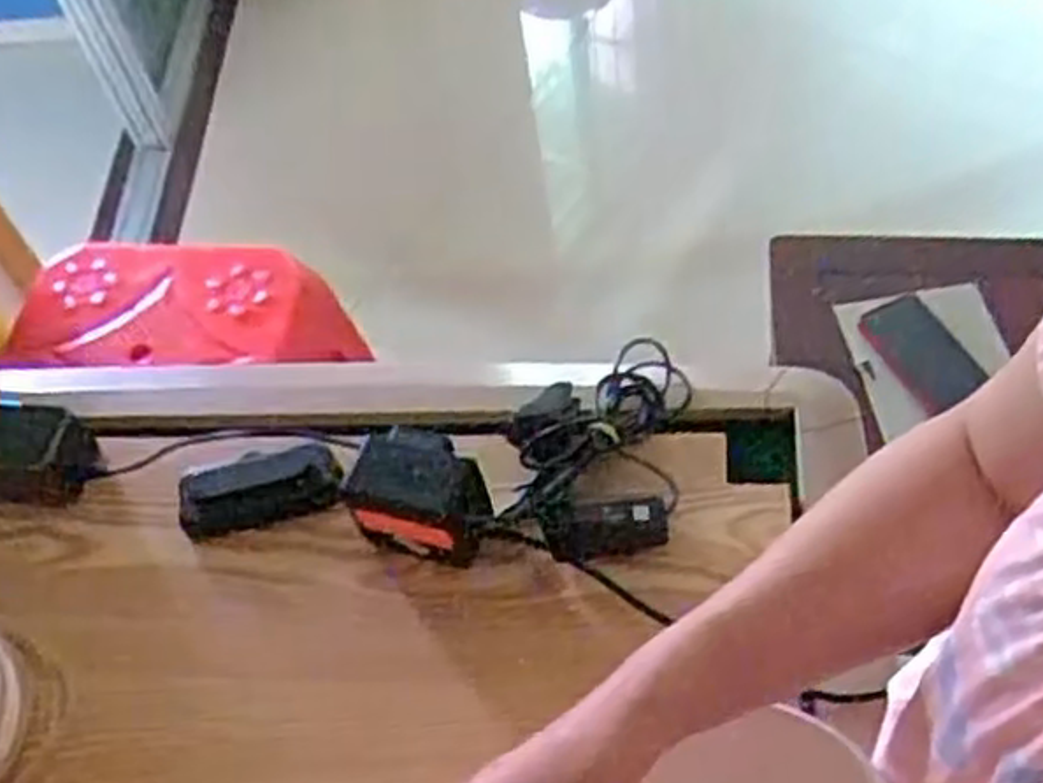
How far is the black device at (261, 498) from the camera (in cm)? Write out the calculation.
Opposite edges: (178, 509), (343, 471)
Actual span ≈ 11.6 cm
Span in the image = √((343 - 178)² + (509 - 471)²) = 169 px
Focal length ≈ 1150 px
Depth = focal length · actual span / span in the image = 1150 · 11.6 / 169 = 78.9 cm
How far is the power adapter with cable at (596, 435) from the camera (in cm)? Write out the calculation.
Opposite edges: (630, 340), (629, 556)
Actual span ≈ 14.6 cm
Span in the image = √((630 - 629)² + (556 - 340)²) = 216 px
Depth = focal length · actual span / span in the image = 1150 · 14.6 / 216 = 77.7 cm
